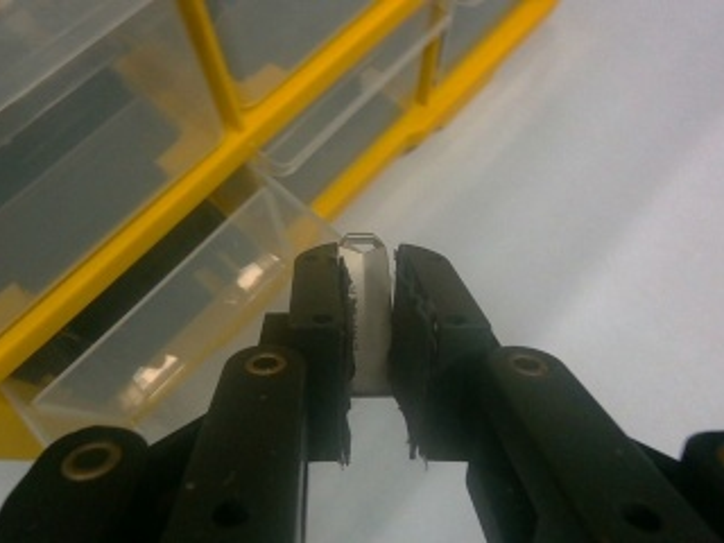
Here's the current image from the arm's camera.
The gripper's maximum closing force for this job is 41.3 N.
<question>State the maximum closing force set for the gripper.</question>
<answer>The maximum closing force is 41.3 N.</answer>
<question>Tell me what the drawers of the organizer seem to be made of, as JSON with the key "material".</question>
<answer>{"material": "clear plastic"}</answer>
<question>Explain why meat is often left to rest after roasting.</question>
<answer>Resting lets the juices settle back into the meat, so it stays moist when sliced.</answer>
<question>For this image, determine the depth of the point at (x=360, y=501). (Unit: inches)</question>
<answer>9.4</answer>
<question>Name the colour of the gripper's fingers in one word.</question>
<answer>Black</answer>
<question>From the camera's point of view, is the point at (x=315, y=105) more than 5.3 inches away? Yes or no?</question>
<answer>yes</answer>
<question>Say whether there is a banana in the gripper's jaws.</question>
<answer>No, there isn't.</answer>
<question>What is the distance between the camera and the spot at (x=170, y=329) in inches?</question>
<answer>7.8</answer>
